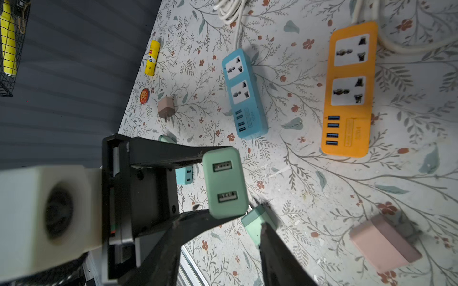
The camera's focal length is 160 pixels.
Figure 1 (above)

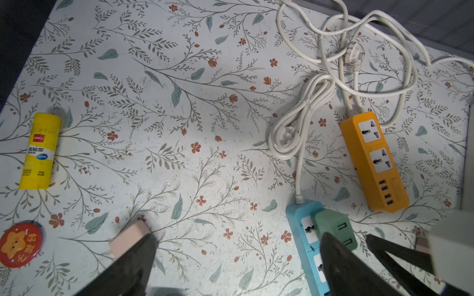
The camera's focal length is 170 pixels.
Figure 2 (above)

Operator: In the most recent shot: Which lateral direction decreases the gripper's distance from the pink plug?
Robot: Left
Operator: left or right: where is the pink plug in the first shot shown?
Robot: Right
